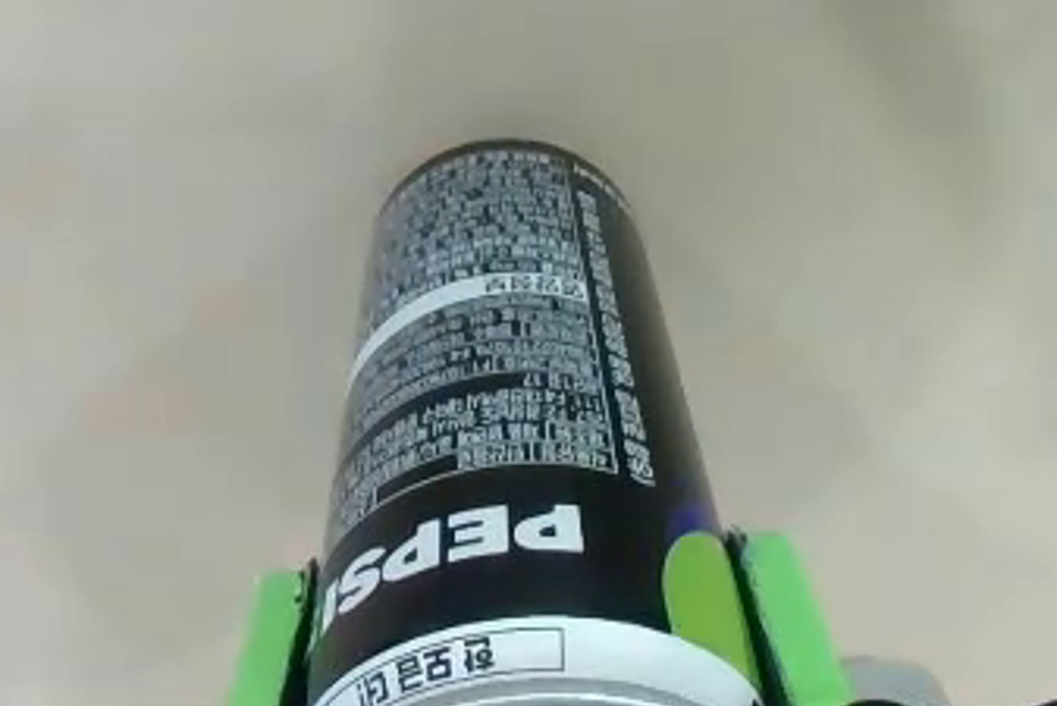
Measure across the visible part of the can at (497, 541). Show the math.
Actual size ~ 4.7 cm
Edges: (328, 552), (716, 527)
Apparent size = sqrt((716 - 328)**2 + (552 - 527)**2) = 389 px
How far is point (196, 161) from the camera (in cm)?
23.5
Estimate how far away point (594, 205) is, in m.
0.21
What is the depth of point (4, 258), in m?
0.25
